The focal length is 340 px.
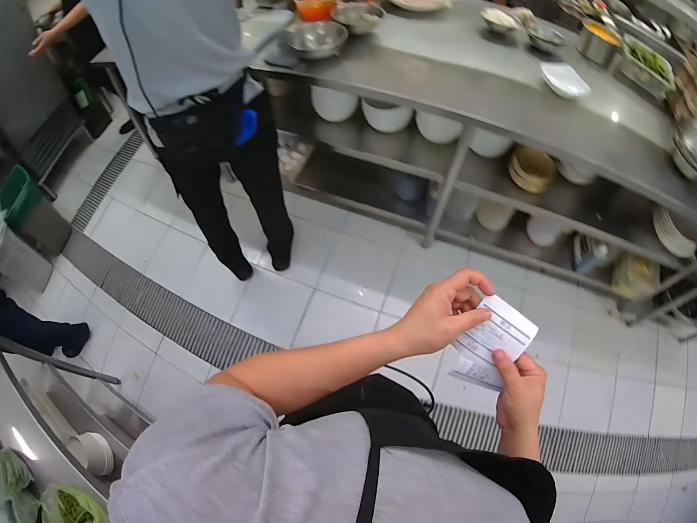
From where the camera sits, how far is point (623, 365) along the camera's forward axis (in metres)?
1.249

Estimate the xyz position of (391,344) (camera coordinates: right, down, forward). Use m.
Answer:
(0.042, 0.085, 0.339)

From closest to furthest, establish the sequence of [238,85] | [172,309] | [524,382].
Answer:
[524,382], [238,85], [172,309]

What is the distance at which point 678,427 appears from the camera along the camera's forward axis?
1.048 meters

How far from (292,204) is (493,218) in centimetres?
95.2

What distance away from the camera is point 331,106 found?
1156 millimetres

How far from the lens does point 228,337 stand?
1.495 m

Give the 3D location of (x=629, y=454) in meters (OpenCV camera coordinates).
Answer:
(1.335, 1.037, 1.057)

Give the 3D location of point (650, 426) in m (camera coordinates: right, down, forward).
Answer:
(1.523, 0.945, 1.097)

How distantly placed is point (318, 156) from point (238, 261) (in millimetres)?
779

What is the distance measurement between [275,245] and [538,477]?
134.4 cm

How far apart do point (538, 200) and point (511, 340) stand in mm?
994

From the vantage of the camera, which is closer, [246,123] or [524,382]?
[524,382]

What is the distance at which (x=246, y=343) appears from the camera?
58.35 inches

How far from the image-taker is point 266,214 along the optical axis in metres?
1.270

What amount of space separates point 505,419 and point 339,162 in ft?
5.271

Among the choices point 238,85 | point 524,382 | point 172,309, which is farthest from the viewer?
point 172,309

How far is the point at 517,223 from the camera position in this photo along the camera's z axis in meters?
1.328

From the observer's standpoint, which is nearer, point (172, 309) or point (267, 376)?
point (267, 376)

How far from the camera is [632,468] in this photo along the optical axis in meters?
1.011

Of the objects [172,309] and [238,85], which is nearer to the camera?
[238,85]

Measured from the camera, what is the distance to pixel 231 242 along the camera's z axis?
140.9 centimetres

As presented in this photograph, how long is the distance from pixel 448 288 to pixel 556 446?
4.728ft
